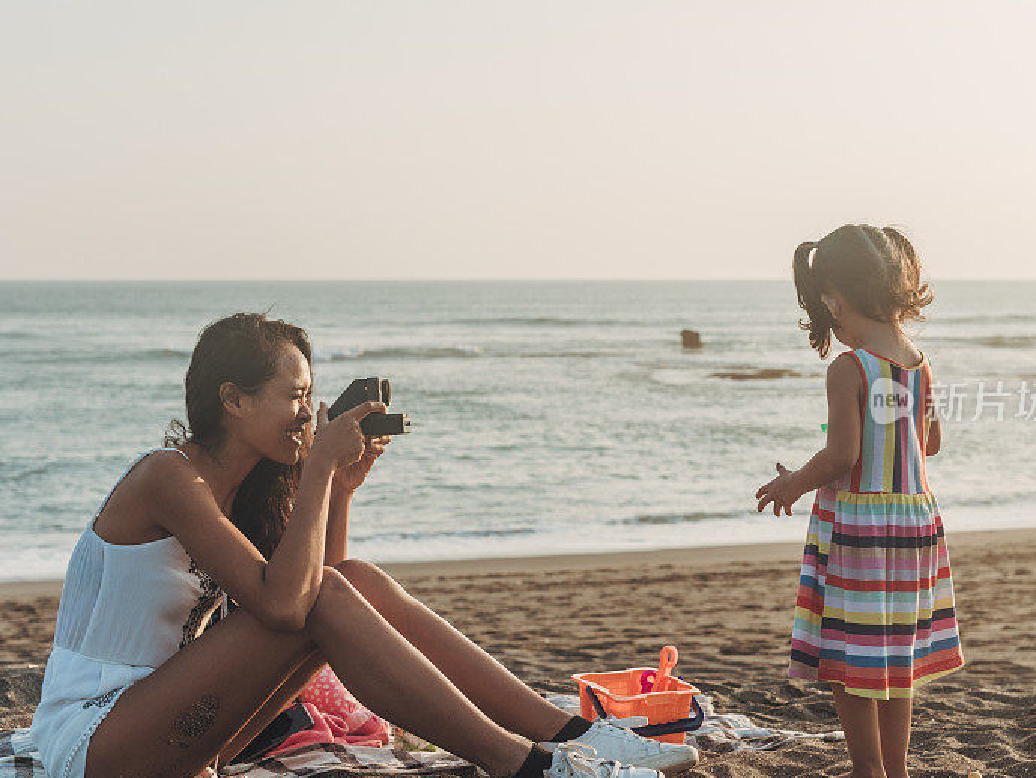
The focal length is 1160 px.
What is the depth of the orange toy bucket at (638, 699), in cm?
351.0
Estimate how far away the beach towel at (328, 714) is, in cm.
371.7
